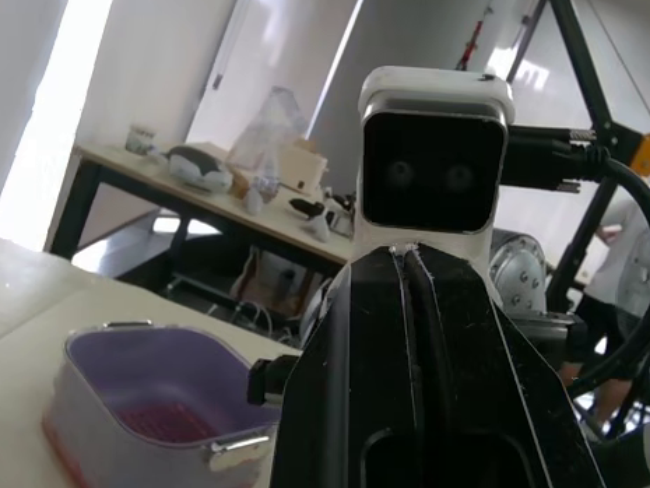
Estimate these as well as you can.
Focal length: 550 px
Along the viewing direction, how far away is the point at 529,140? The camera is 6.2 in from the point at 529,140.
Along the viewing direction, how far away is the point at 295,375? The camera is 2.8 in from the point at 295,375.
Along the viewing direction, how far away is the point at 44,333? The camera is 21.4 in from the point at 44,333.
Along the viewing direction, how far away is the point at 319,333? The camera is 2.9 in from the point at 319,333.
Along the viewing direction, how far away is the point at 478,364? The camera is 2.5 in from the point at 478,364.
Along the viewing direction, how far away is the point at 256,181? The camera is 56.9 in from the point at 256,181.
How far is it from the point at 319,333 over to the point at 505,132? The distance is about 3.9 in.
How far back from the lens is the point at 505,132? It's 5.8 in away.
